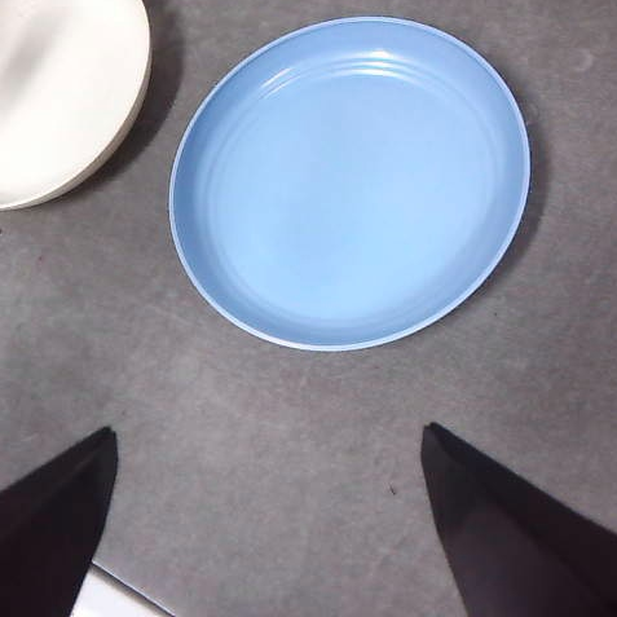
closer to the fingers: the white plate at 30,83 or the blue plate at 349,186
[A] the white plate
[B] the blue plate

B

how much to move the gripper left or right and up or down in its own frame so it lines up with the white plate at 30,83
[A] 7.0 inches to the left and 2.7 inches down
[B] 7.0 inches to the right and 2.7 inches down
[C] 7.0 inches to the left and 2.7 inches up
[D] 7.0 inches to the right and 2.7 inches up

C

